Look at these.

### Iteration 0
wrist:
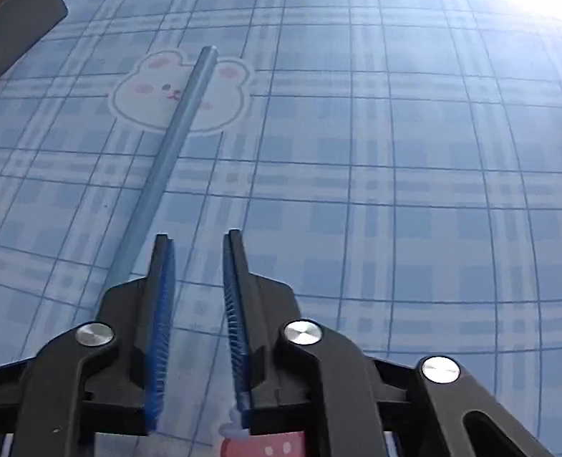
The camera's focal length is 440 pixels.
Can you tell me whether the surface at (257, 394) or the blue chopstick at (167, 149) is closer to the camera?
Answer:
surface at (257, 394)
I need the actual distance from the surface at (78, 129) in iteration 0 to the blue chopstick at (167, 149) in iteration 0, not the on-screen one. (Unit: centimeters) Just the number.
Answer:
4.9

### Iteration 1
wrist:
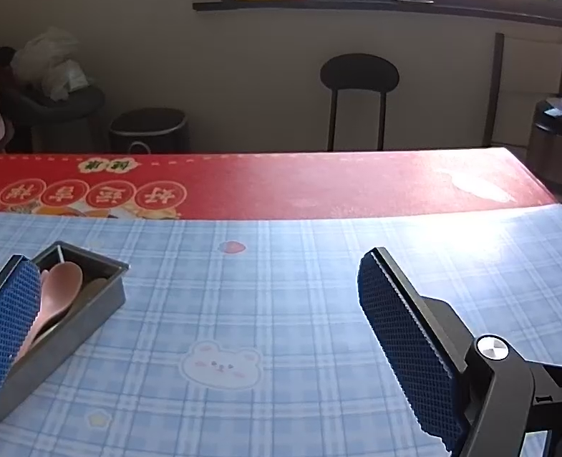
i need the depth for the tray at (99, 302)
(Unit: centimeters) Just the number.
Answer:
36.6
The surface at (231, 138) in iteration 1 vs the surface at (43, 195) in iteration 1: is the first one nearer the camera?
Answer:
No.
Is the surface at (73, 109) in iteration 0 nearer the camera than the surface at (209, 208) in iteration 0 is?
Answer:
No.
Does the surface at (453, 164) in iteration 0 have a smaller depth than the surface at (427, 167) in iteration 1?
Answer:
Yes.
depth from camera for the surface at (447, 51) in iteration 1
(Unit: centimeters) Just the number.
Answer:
133.8
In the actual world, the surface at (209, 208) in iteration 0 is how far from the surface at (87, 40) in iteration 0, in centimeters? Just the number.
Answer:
14.1
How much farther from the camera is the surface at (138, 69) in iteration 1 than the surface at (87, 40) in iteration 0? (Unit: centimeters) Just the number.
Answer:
108.0
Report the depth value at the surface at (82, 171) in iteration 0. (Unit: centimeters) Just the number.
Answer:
17.0
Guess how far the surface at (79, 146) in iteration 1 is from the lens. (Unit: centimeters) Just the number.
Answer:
133.7
